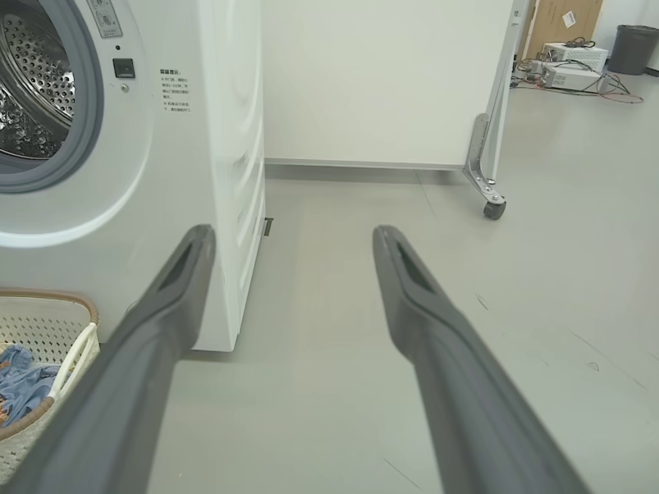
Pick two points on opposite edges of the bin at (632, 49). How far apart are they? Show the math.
Actual span ≈ 23.0 cm
Opposite edges: (614, 44), (651, 55)
Span in the image = √((651 − 614)² + (55 − 44)²) = 39 px
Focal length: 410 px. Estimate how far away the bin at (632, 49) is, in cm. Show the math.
Distance = focal length × actual span / span in the image = 410 × 23.0 / 39 = 241.8 cm
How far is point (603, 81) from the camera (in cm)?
215.3
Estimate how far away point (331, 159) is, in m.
1.207
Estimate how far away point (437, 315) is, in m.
0.081
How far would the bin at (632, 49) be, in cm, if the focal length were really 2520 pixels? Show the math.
Distance = focal length × actual span / span in the image = 2520 × 23.0 / 39 = 1486.2 cm
